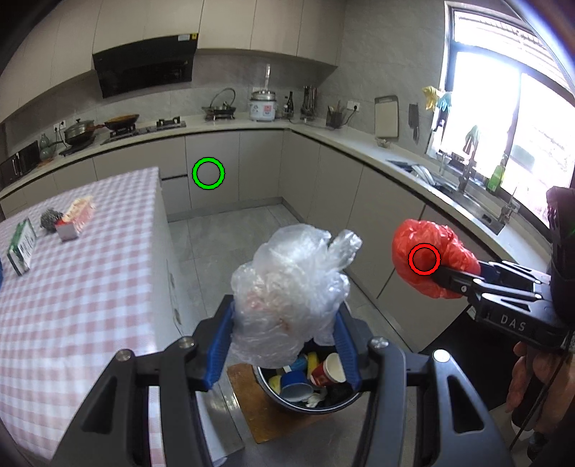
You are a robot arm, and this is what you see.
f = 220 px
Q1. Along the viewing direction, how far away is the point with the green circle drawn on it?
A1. about 167.3 centimetres

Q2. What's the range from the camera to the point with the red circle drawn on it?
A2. about 15.1 centimetres

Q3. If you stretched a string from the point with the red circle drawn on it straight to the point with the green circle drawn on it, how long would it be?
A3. about 178.3 centimetres

